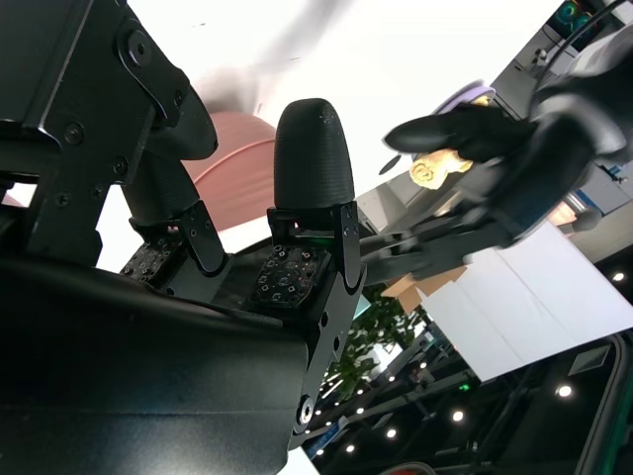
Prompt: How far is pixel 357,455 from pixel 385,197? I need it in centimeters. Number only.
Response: 394.4

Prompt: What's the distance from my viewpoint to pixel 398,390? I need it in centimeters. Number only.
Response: 481.7

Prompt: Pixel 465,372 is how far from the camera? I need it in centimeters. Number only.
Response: 439.3

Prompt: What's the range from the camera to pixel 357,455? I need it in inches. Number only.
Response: 190.3

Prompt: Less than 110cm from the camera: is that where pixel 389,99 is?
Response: yep

